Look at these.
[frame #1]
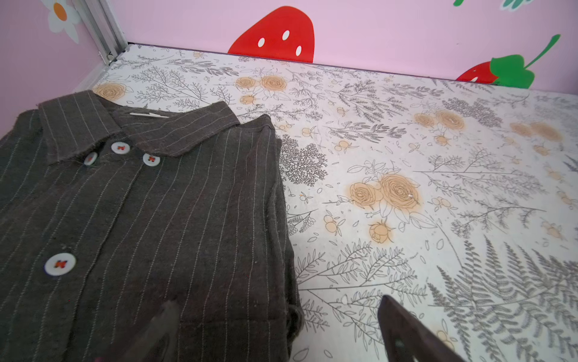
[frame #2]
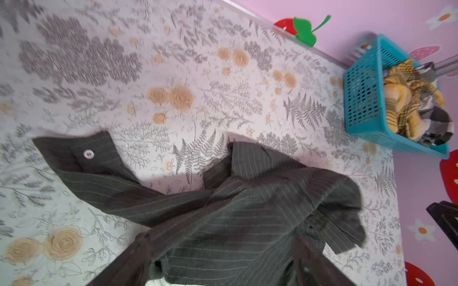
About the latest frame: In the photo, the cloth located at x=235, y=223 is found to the right of the gripper.
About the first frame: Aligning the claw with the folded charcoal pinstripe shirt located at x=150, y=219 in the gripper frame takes 8.4 cm left and 1.3 cm up.
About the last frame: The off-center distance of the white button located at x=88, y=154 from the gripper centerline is 19.1 cm left.
